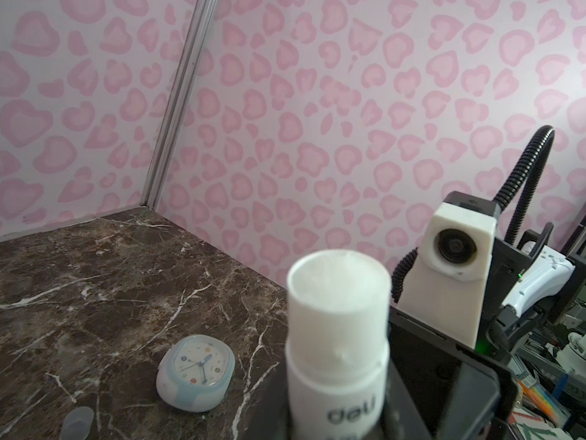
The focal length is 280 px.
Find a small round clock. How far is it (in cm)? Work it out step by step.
Pixel: (197, 366)
Edge pixels: (160, 361), (228, 384)
Size in the image = sqrt((228 - 160)^2 + (384 - 361)^2) = 72 px
Actual size: about 10.0 cm
Distance = focal length * actual size / size in the image = 280 * 10.0 / 72 = 38.9 cm
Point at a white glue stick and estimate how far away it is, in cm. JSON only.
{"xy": [337, 281], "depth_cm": 6.1}
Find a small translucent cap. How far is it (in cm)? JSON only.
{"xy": [76, 429], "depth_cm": 31.2}
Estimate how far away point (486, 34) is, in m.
0.621
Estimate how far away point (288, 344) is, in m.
0.064
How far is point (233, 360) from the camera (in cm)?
44.1
